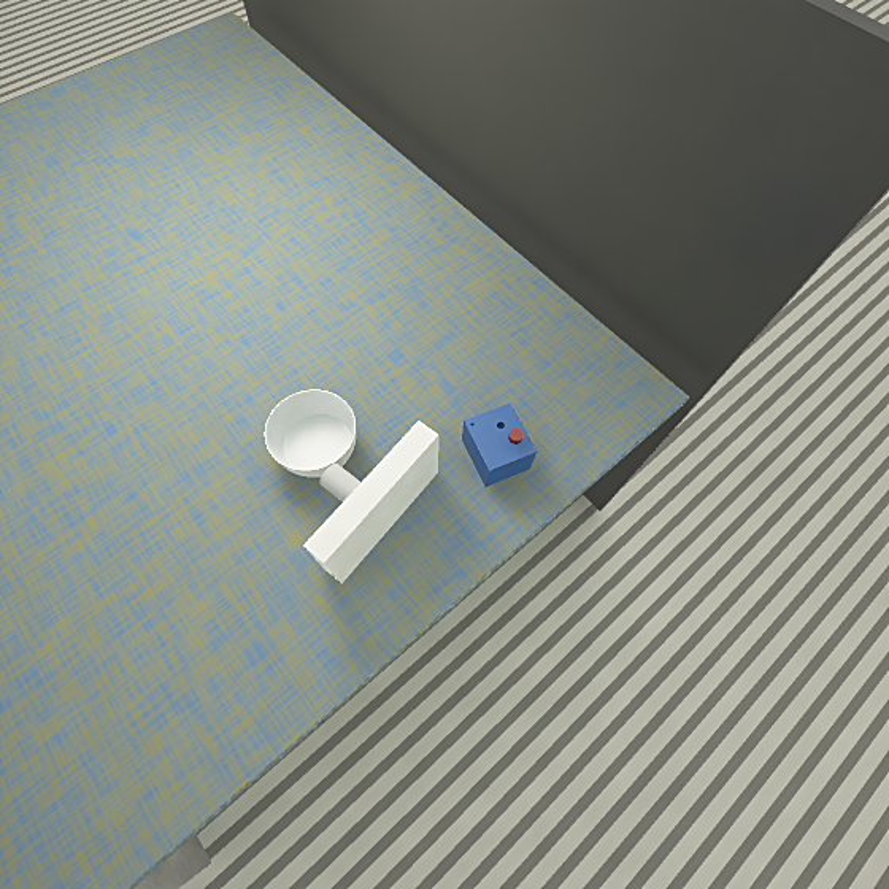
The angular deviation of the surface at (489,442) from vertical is 90°.
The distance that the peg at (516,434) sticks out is 11 mm.
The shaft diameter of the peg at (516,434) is 18 mm.
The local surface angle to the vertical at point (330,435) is 90°.
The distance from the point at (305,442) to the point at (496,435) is 271 mm.
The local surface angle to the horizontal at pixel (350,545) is 89°.
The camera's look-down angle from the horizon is 65°.
